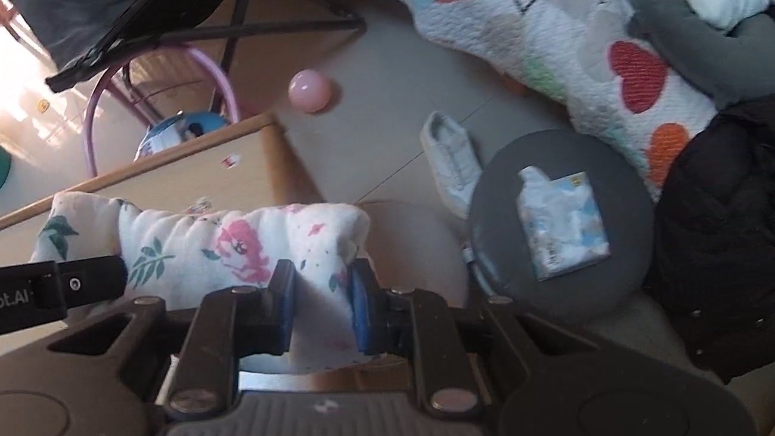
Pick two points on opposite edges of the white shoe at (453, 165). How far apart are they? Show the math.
Actual size ≈ 10.0 cm
Edge pixels: (431, 174), (477, 157)
Size in the image = √((477 − 431)² + (174 − 157)²) = 49 px
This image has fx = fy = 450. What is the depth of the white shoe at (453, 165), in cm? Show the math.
Depth = focal length × actual size ÷ size in the image = 450 × 10.0 ÷ 49 = 91.8 cm
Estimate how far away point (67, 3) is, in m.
0.914
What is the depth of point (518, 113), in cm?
93.4
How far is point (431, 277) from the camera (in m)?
0.657
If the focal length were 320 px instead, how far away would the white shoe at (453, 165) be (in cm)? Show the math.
Depth = focal length × actual size ÷ size in the image = 320 × 10.0 ÷ 49 = 65.3 cm
